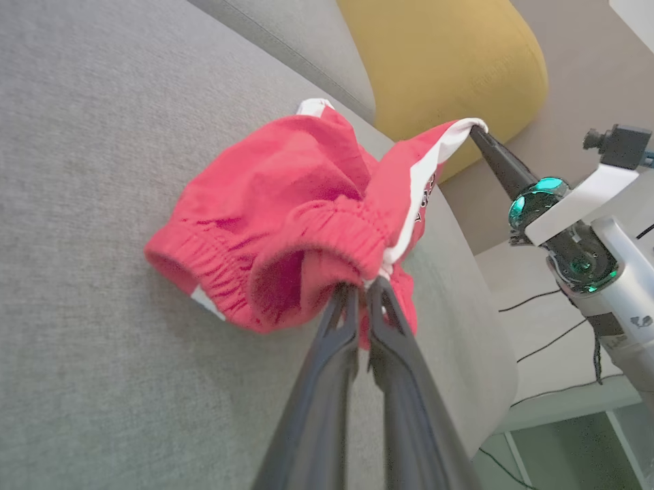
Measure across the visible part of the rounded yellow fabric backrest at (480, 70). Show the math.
Physical size: about 40.6 cm
Edges: (366, 70), (546, 70)
Apparent size = 546 - 366 = 180 px
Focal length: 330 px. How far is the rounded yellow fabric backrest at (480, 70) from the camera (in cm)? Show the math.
Distance = focal length * physical size / apparent size = 330 * 40.6 / 180 = 74.4 cm
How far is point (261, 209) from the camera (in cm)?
16.7
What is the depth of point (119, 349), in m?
0.13
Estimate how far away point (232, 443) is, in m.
0.15
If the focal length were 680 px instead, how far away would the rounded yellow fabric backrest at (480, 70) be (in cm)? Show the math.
Distance = focal length * physical size / apparent size = 680 * 40.6 / 180 = 153.4 cm
